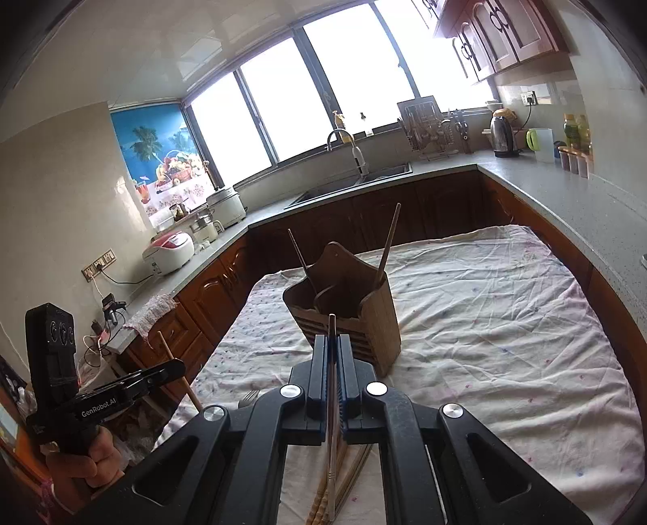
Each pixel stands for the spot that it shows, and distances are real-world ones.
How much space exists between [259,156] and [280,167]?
257mm

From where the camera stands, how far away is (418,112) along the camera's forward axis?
4.070 ft

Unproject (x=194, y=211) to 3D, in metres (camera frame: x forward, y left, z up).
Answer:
(1.805, 1.118, 0.551)

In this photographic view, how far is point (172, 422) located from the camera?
374 millimetres

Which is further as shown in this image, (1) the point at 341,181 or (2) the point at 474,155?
(1) the point at 341,181

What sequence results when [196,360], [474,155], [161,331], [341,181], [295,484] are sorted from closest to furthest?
[295,484] → [161,331] → [196,360] → [474,155] → [341,181]

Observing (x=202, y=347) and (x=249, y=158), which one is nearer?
(x=202, y=347)

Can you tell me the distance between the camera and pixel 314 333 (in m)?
0.39

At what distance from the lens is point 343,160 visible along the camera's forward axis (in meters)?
1.71

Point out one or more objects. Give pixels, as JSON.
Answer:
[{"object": "thin metal utensil", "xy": [332, 424]}]

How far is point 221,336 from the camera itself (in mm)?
1249

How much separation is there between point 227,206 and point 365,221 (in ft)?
3.64

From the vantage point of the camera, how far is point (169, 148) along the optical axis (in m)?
1.69

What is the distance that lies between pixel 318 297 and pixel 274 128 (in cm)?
210.6

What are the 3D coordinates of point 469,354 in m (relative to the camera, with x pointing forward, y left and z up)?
(0.306, -0.203, -0.112)

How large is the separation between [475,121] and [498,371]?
169.0 cm

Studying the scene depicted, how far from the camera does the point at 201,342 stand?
1.12 m

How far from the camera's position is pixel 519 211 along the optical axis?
0.64 m
